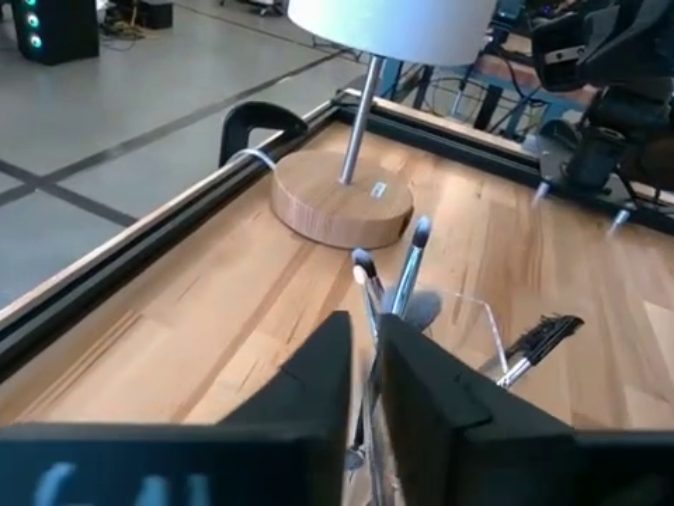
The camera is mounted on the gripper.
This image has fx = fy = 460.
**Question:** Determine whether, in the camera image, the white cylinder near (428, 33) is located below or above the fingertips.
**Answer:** Above.

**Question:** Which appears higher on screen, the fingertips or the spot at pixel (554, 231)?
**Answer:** The spot at pixel (554, 231).

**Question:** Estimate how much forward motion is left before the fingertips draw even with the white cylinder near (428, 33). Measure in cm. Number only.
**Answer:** 25.3

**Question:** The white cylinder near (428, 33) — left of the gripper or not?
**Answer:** Nope.

